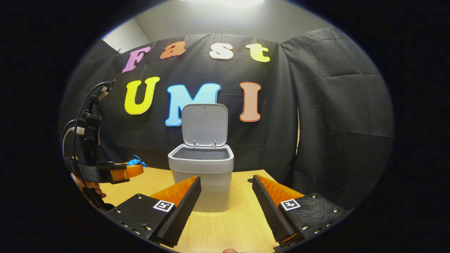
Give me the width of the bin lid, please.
7.5 in.
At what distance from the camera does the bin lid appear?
17.5 in.
